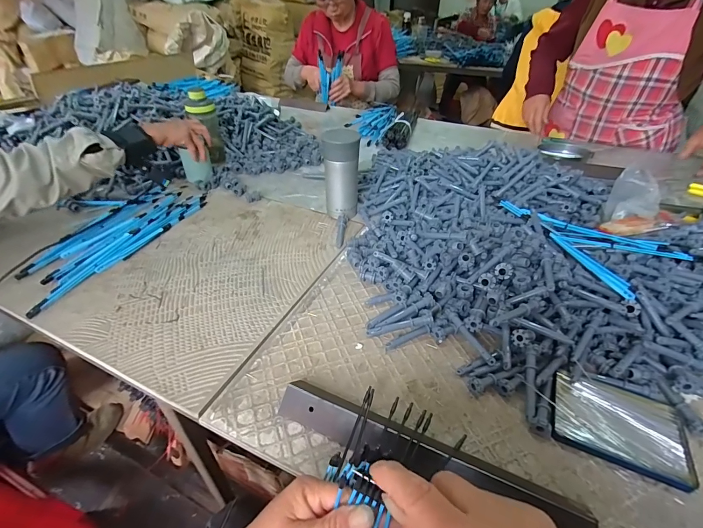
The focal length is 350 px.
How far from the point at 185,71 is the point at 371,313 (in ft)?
5.014

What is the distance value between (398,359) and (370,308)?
0.102 m

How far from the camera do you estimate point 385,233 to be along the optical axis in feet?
2.205

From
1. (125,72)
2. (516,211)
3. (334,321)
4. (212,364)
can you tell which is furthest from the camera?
(125,72)

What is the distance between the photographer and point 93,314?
0.517 m

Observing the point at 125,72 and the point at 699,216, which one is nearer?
the point at 699,216

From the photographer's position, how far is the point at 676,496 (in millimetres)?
338

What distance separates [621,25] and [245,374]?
4.056ft

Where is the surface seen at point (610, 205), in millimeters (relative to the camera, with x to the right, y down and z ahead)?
(487, -109, 660)

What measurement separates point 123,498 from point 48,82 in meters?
1.271

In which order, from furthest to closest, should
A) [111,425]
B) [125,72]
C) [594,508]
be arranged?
[125,72]
[111,425]
[594,508]

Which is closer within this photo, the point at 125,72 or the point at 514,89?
the point at 125,72

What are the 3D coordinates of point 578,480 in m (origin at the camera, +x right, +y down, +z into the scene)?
(0.228, 0.217, 0.352)

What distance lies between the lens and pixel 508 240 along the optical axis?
0.559m

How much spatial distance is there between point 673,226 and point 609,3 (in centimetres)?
74.9

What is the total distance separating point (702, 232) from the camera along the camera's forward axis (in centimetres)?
55.5

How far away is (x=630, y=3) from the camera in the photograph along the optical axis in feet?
2.946

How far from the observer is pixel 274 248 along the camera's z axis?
665 millimetres

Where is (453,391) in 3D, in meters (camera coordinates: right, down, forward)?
(0.125, 0.156, 0.431)

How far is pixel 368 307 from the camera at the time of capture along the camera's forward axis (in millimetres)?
545

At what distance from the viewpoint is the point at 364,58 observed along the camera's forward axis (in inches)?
56.72

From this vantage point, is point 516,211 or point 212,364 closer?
point 212,364

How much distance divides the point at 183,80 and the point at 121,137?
40.31 inches
